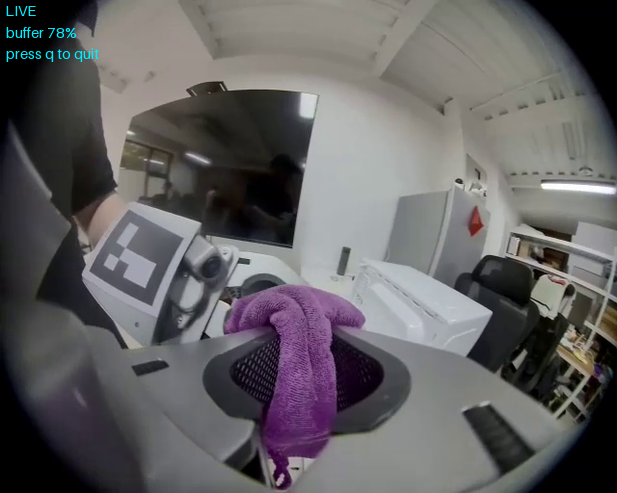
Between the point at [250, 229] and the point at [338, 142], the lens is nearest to the point at [250, 229].
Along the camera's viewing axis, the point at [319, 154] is 102.3 cm out.
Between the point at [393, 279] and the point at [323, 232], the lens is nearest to the point at [393, 279].
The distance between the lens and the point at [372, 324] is 43.3 cm.
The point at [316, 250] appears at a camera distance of 117.5 cm.
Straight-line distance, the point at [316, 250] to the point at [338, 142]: 91.2 cm.
